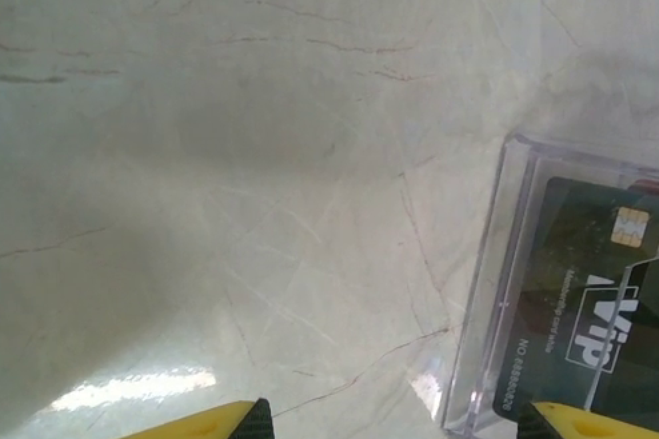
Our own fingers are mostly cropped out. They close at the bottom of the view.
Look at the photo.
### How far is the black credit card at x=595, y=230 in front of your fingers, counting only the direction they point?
Approximately 7.9cm.

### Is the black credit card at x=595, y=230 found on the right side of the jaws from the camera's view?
Yes

